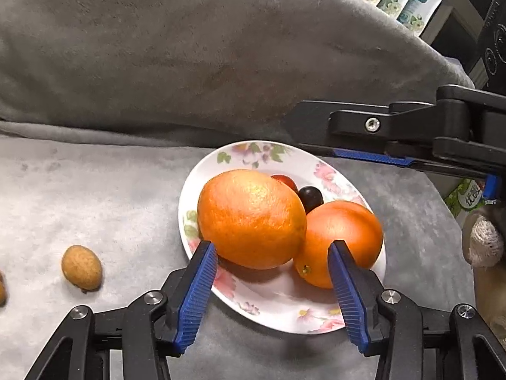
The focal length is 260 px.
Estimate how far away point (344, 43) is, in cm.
22.7
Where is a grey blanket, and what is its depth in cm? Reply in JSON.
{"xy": [170, 32], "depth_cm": 16.6}
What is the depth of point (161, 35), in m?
0.17
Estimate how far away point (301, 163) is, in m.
0.27
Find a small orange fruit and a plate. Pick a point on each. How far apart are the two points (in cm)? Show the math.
Small orange fruit: pixel (251, 215), depth ≈ 13.8 cm
Plate: pixel (275, 298), depth ≈ 16.9 cm
Offset in the image plane ≈ 6.5 cm
Depth offset = 16.9 - 13.8 = 3.1 cm
Distance = sqrt(offset in the image plane^2 + depth offset^2) = sqrt(6.5^2 + 3.1^2) = 7.2 cm
